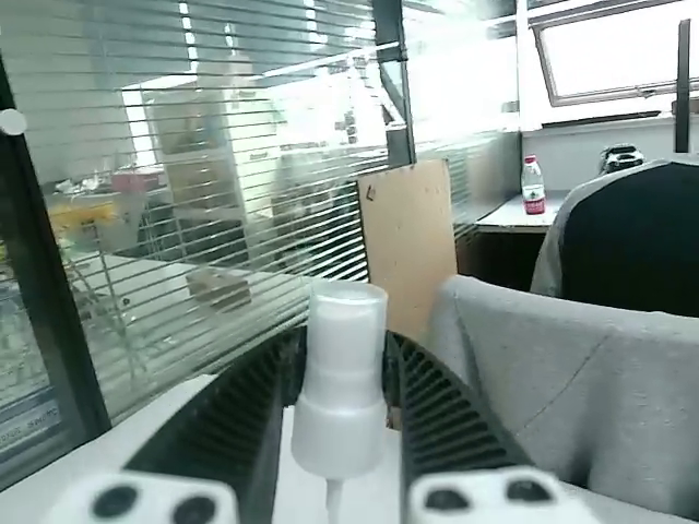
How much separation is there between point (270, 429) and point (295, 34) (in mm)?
1091

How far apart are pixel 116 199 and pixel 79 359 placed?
9.39 inches

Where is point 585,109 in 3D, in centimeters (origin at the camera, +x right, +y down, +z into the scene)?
(108.6, -73.5, 237.9)

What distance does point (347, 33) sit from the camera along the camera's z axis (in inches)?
47.25

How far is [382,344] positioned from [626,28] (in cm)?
261.1

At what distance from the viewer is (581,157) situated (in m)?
2.430

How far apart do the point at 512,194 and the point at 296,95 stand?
1556 millimetres

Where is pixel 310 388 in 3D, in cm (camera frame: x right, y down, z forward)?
(-1.3, 3.3, 13.1)

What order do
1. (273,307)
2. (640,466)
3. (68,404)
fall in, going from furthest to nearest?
1. (273,307)
2. (68,404)
3. (640,466)

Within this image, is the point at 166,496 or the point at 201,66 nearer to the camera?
the point at 166,496

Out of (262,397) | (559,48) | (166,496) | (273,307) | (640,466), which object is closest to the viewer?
(166,496)

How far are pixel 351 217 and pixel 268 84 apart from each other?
1.320ft

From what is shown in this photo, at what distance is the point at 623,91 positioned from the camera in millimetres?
2274

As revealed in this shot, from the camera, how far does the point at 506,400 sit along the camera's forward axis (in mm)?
588

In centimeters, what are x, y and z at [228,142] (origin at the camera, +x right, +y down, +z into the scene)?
(-24.3, -22.2, 91.3)

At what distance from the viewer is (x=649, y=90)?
221.1 cm

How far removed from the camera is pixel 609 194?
0.784 metres

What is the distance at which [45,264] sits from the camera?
655 millimetres

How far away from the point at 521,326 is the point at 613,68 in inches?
87.14

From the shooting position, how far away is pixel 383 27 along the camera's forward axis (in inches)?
52.45

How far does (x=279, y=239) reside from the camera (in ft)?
3.425

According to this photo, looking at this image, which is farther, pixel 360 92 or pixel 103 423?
pixel 360 92

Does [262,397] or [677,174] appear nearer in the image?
[262,397]
